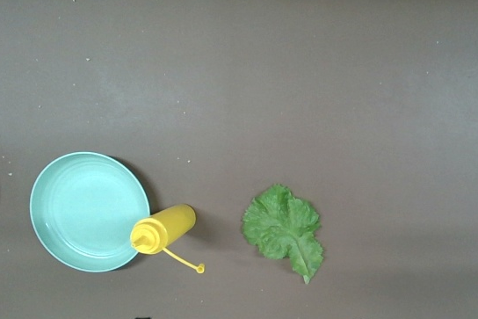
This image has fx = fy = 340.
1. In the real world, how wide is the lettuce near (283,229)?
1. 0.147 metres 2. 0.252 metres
1
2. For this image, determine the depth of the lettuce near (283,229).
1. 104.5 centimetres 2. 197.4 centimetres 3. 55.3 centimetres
3
